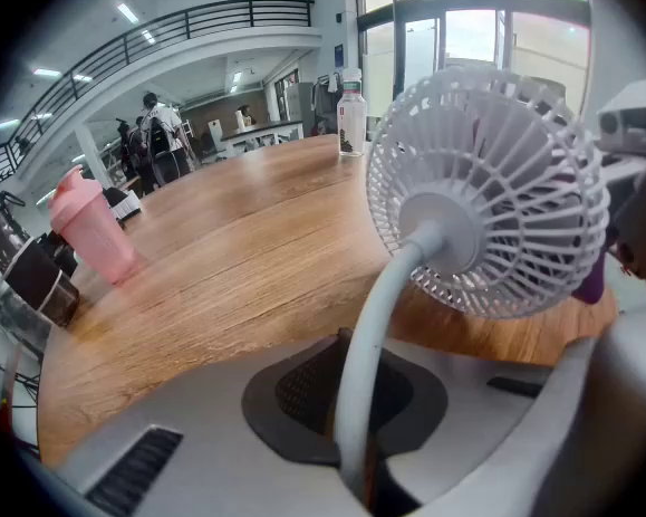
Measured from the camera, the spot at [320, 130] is 3.138 m away.
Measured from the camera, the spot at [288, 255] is 0.168 m away.
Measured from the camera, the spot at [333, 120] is 2.807 m away.
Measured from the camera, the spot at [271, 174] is 0.327 m away.
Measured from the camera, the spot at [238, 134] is 1.181 m away.
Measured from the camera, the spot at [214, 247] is 0.188 m away.
